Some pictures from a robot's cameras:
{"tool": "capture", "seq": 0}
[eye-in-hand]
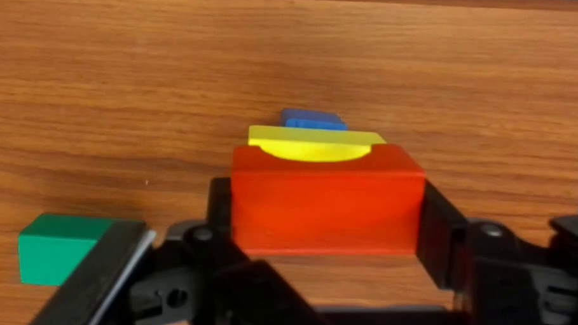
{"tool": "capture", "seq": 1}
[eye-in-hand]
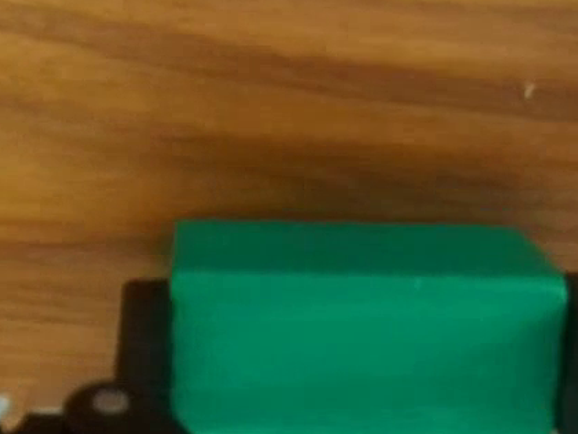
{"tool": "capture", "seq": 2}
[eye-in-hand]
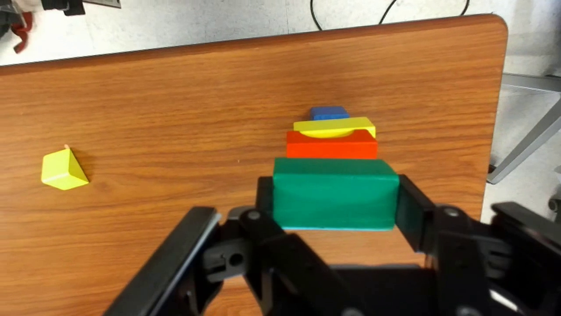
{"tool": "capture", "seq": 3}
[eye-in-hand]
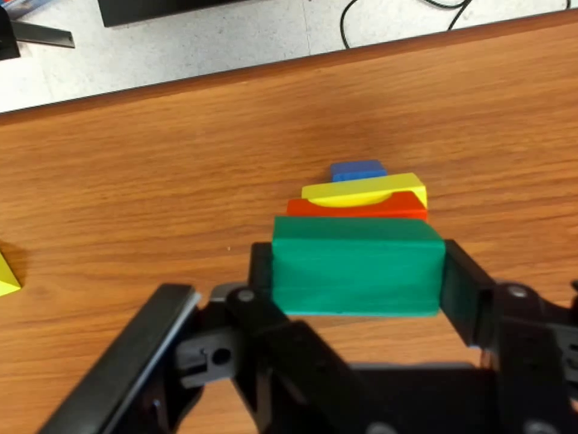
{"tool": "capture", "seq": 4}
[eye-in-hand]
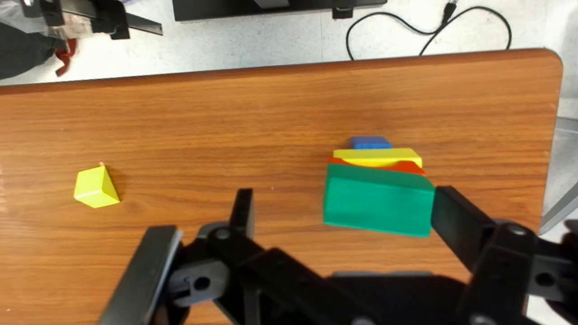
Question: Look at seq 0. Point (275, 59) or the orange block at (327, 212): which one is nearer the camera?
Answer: the orange block at (327, 212)

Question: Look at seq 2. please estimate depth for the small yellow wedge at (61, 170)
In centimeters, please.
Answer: ~30.2 cm

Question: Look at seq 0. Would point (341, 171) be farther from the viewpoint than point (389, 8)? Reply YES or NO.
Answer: NO

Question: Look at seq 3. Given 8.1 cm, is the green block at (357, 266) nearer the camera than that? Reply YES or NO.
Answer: NO

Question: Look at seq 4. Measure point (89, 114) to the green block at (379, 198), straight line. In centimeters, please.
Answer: ~27.3 cm

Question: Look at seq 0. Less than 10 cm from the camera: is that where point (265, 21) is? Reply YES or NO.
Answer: NO

